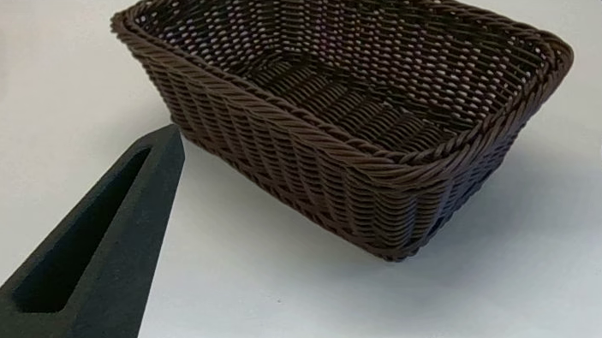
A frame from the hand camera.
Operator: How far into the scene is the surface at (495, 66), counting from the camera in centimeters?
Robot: 39.4 centimeters
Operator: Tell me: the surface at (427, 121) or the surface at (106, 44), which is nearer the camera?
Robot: The surface at (427, 121)
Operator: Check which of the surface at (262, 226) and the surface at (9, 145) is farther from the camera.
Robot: The surface at (9, 145)
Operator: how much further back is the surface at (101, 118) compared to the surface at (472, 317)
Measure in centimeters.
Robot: 19.4 centimeters
